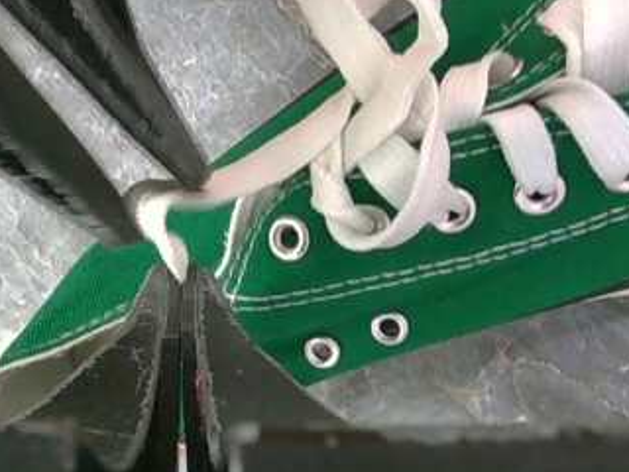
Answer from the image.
the point at (x=32, y=42) depth value	272 mm
the point at (x=553, y=63) depth value	163 mm
the point at (x=618, y=91) depth value	160 mm
the point at (x=293, y=309) depth value	171 mm
